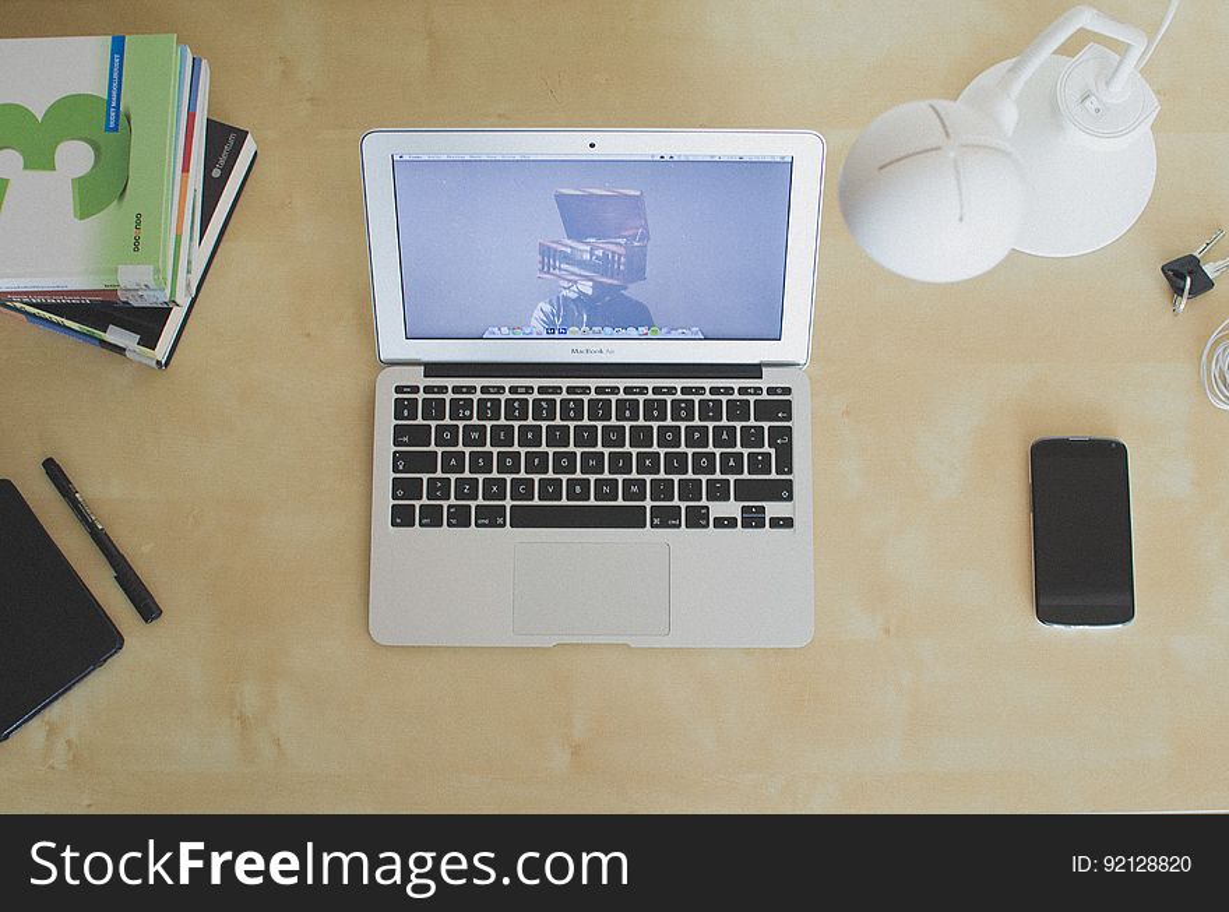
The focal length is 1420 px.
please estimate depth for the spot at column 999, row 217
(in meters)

Around 0.724 meters

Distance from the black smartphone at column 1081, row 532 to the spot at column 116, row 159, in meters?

Around 0.702 meters

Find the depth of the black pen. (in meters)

Around 0.977 meters

